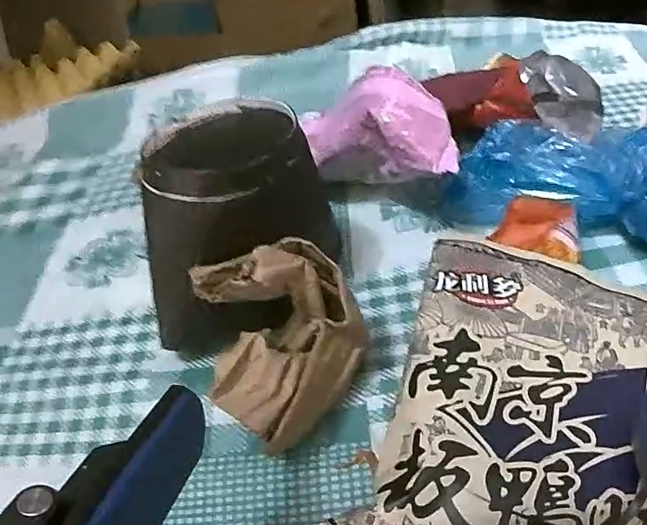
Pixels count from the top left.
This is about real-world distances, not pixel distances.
How far are the spot at pixel (234,138) and the spot at pixel (168,256) from each other?
4.5 cm.
How far is the spot at pixel (238,411) to the spot at pixel (41,475)?
9.0 cm.
How far is the spot at pixel (168,256) from me, looking through this camera?
17.2 cm.
